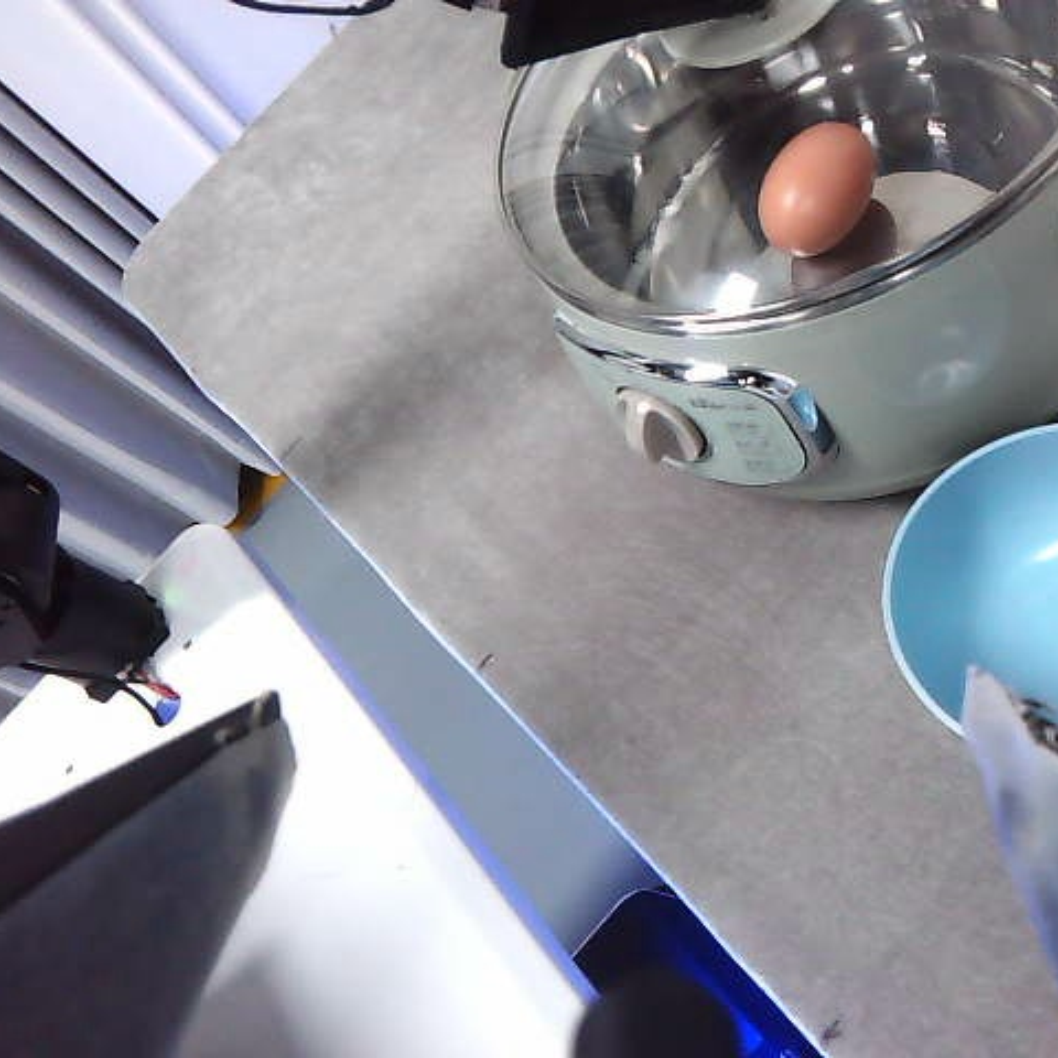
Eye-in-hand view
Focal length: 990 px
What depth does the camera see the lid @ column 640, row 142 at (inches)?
Around 17.6 inches
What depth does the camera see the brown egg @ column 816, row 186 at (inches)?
Around 15.6 inches
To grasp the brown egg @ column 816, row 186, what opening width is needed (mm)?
Around 41 millimeters
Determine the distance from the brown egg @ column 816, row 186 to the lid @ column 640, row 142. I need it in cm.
Around 9.4 centimeters
